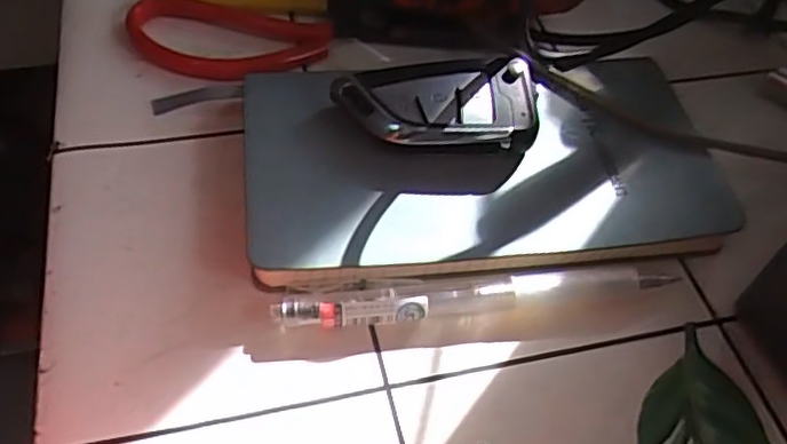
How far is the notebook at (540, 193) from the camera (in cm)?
26.6
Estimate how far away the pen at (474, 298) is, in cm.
23.6
